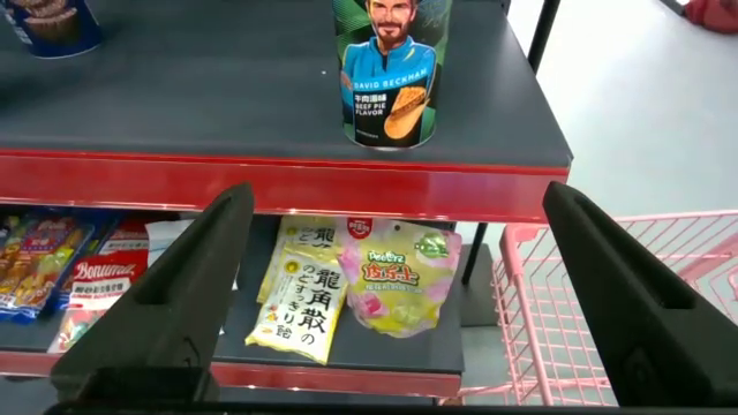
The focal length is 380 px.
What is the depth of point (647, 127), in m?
1.901
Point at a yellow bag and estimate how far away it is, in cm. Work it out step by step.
Location: (398, 257)
Opposite edges: (342, 268), (449, 289)
Apparent size = √((449 - 342)² + (289 - 268)²) = 109 px
Physical size ≈ 15.3 cm
Depth = focal length · physical size / apparent size = 380 · 15.3 / 109 = 53.3 cm
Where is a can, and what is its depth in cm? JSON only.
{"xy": [390, 30], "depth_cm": 18.6}
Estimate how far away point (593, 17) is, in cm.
266.4
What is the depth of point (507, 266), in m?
0.449
